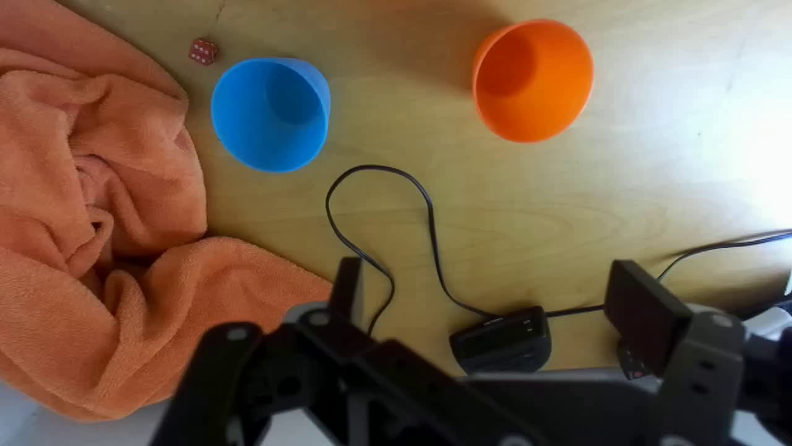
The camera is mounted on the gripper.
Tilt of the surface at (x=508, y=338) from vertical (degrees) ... 42°
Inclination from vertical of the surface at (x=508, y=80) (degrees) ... 85°
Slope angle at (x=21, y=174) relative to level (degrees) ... 46°
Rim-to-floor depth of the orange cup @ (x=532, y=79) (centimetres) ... 8.1 centimetres
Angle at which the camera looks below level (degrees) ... 63°
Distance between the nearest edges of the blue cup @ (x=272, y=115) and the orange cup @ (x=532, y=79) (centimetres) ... 10.8 centimetres
